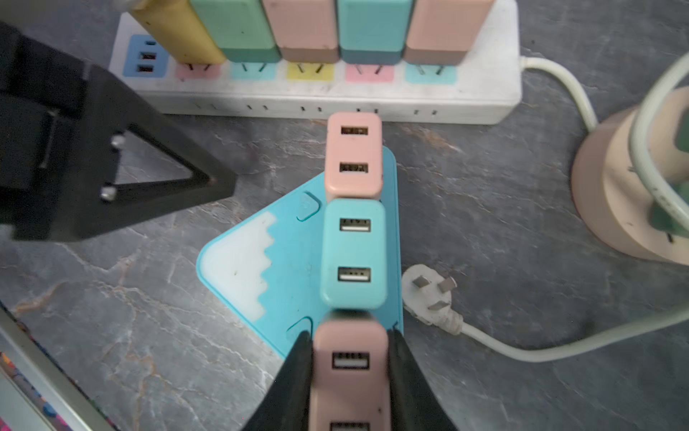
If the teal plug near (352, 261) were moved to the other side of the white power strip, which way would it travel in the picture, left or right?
right

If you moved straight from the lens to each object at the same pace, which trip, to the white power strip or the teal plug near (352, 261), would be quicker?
the teal plug

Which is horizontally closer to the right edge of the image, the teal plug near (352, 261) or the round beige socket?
the round beige socket

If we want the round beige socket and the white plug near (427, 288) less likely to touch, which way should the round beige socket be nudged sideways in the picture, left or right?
right

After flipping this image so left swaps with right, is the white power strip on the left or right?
left

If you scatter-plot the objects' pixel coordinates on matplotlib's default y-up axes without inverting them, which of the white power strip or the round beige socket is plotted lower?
the white power strip

